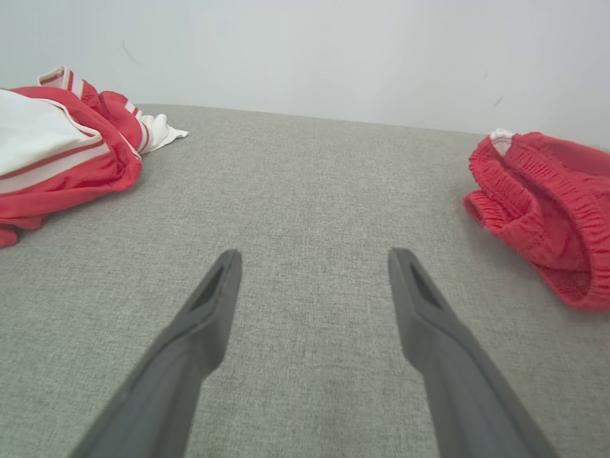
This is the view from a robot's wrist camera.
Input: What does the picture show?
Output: Two grey gripper fingers reach over a grey surface, with a crumpled red and white striped fabric item on the left and a bunched red fabric item on the right.
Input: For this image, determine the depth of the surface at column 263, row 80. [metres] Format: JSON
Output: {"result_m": 0.615}
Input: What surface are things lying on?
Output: They are on a flat grey surface with a woven, fabric-like look, in front of a pale wall.
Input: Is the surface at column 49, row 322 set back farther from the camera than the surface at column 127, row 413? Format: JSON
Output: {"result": true}
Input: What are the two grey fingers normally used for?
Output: Gripping and picking things up
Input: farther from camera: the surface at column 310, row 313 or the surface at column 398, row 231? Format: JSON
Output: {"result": "surface at column 398, row 231"}
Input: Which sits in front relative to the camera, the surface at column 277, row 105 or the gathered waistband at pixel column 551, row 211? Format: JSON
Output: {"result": "gathered waistband at pixel column 551, row 211"}
